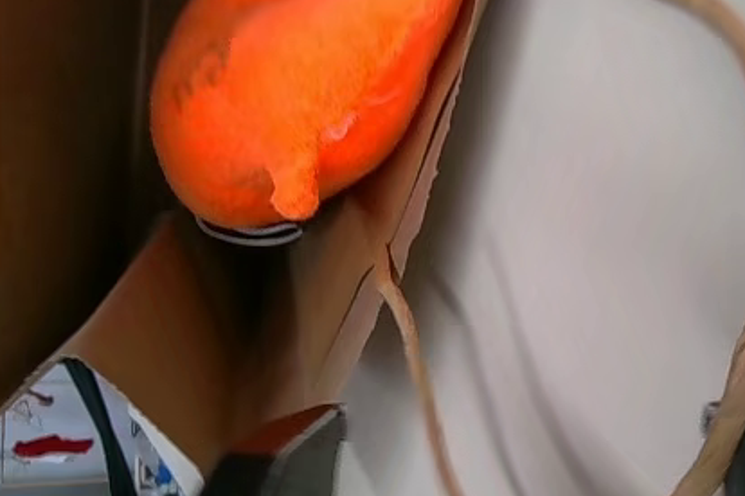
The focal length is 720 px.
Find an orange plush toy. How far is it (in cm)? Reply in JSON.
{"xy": [301, 53], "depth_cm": 13.0}
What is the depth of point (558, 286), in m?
0.136
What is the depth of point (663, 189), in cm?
10.8
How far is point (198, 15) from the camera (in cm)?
13.8
